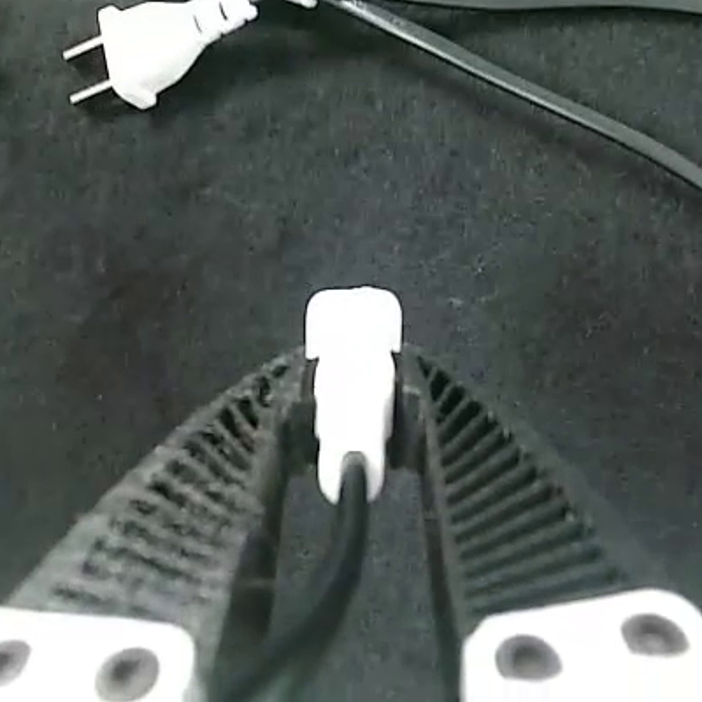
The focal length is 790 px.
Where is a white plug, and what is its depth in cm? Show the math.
Location: (353, 390)
Edge pixels: (313, 396), (396, 392)
Size in the image = sqrt((396 - 313)^2 + (396 - 392)^2) = 83 px
Actual size: about 1.3 cm
Depth = focal length * actual size / size in the image = 790 * 1.3 / 83 = 12.4 cm
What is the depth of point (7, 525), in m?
0.192
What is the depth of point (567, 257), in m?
0.191
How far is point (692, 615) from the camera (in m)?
0.079
